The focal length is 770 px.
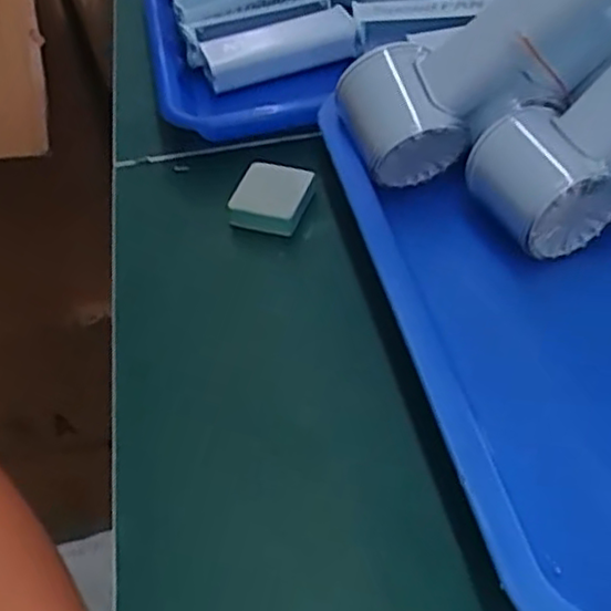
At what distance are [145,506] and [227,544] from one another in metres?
0.038

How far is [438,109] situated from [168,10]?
260mm

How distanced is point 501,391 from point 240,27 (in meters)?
0.298

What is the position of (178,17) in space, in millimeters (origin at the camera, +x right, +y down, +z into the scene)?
(-88, -201, 528)

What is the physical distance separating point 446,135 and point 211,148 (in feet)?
0.498

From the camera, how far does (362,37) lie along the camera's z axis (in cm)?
51.2

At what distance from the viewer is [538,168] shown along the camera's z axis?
1.179 feet

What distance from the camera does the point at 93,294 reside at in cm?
78.5

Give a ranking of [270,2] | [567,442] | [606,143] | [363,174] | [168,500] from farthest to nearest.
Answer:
[270,2], [567,442], [363,174], [606,143], [168,500]

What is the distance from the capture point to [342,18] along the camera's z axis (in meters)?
0.507

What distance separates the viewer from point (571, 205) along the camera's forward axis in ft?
1.164

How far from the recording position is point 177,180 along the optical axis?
1.497ft

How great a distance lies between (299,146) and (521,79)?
0.457 feet

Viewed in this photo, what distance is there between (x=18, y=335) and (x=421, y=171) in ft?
1.832

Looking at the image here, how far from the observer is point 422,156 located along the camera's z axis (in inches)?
15.70

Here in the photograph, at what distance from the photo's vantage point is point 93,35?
0.579m

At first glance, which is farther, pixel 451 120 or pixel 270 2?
pixel 270 2

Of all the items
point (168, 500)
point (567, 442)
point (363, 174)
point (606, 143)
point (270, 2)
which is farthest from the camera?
point (270, 2)

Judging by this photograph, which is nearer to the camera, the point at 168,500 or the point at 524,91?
the point at 168,500

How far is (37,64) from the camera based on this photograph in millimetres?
504

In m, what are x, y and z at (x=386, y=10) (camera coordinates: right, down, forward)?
(0.055, -0.199, 0.509)

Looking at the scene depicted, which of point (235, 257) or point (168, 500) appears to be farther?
point (235, 257)

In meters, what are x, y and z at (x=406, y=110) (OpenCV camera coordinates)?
(0.051, -0.098, 0.381)
